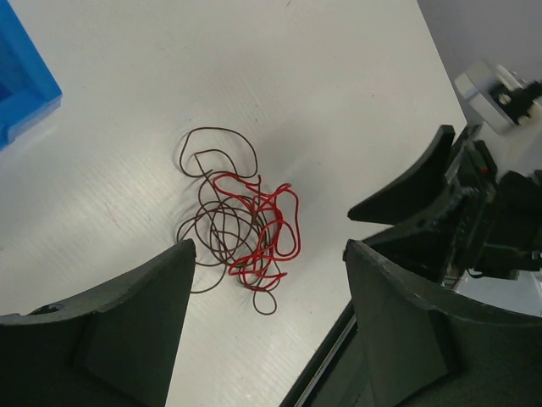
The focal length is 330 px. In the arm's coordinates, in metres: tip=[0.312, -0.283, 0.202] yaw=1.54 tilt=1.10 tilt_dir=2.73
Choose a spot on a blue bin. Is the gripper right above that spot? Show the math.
Blue bin: at (30, 93)
Going straight down, the gripper lands at: (150, 243)
Error right in the picture ≈ -0.094 m
Error up in the picture ≈ 0.096 m
Picture right, in the arm's axes = (cos(yaw), sin(yaw)) = (cos(1.54), sin(1.54)) = (0.031, 1.000)
Picture up, in the arm's axes = (-sin(yaw), cos(yaw)) = (-1.000, 0.031)
Move = error right × picture right + error up × picture up = -0.094 × (0.031, 1.000) + 0.096 × (-1.000, 0.031) = (-0.099, -0.091) m
Goal = tip + move = (0.312, -0.283) + (-0.099, -0.091) = (0.213, -0.374) m
Length of the move = √((-0.099)² + (-0.091)²) = 0.134 m
Lined up (within 0.02 m)? 0.134 ≥ 0.02, so no
